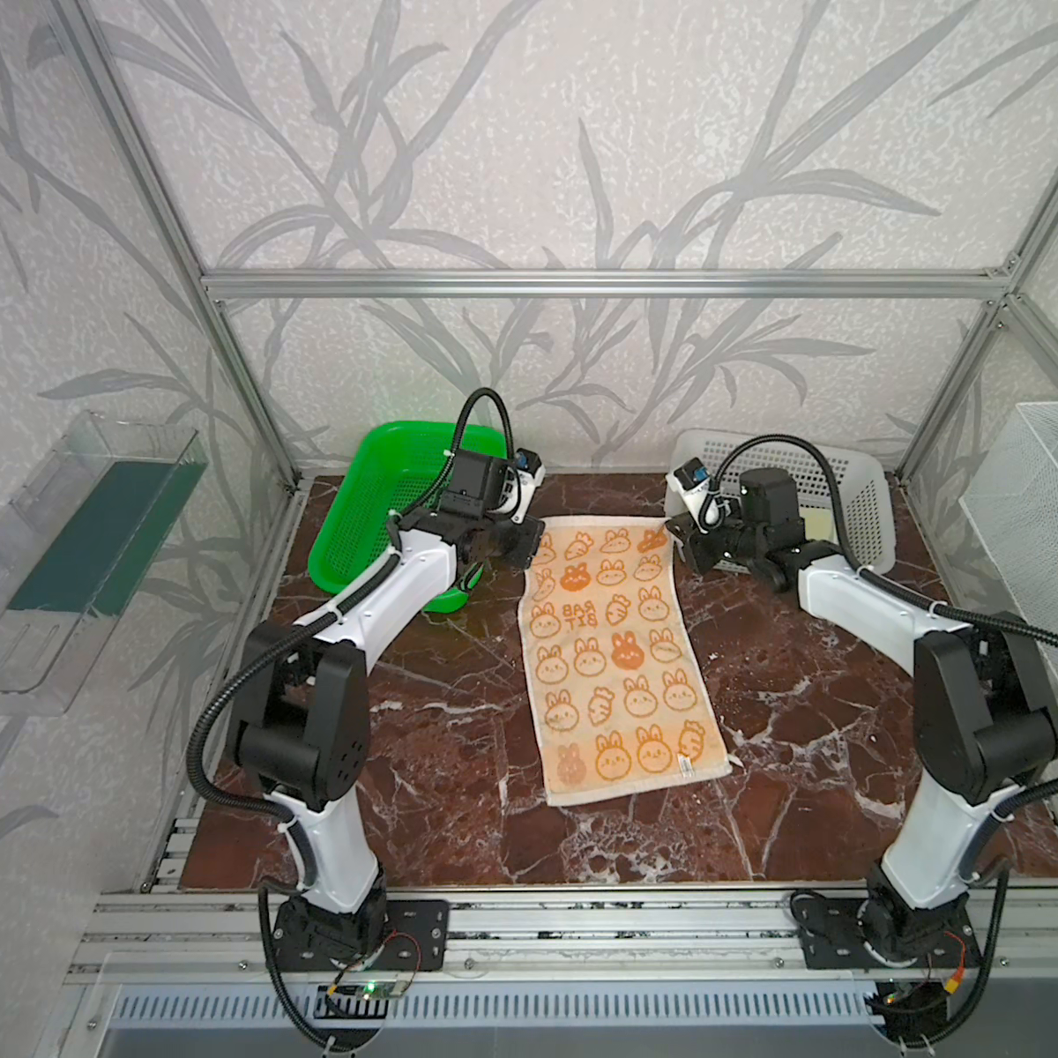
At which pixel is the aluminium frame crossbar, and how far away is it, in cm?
(996, 286), 96.4 cm
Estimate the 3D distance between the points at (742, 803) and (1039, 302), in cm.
83.2
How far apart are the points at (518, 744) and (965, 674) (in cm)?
58.3
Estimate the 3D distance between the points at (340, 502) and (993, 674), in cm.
91.9
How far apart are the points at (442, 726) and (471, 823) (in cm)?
14.4
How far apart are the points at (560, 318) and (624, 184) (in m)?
0.226
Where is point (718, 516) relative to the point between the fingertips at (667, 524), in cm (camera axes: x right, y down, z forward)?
4.9, -0.9, -10.9
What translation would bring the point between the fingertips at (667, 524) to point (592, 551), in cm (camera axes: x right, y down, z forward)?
-11.0, 4.1, 2.8
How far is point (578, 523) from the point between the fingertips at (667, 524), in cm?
13.0
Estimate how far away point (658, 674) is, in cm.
97.3
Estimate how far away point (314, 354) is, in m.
1.079
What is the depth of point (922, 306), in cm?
103.0
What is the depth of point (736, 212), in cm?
91.6
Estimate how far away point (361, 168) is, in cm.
86.3
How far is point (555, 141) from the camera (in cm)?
84.0
